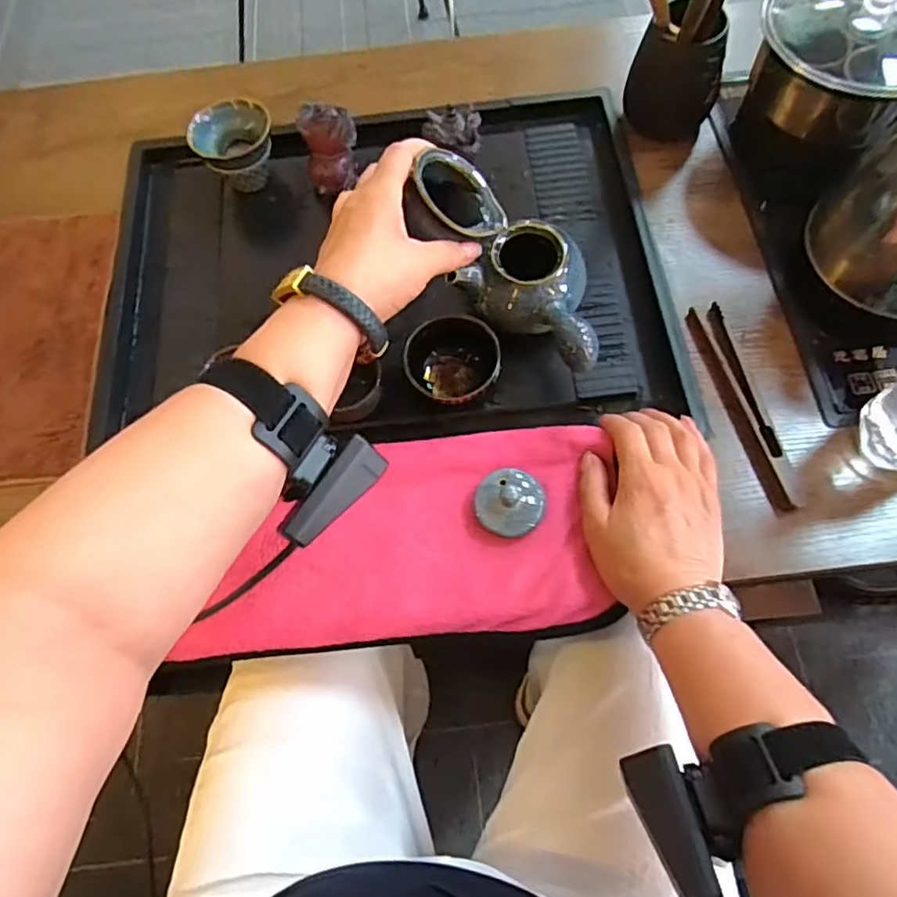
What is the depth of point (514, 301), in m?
0.45
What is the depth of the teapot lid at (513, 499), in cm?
42.9
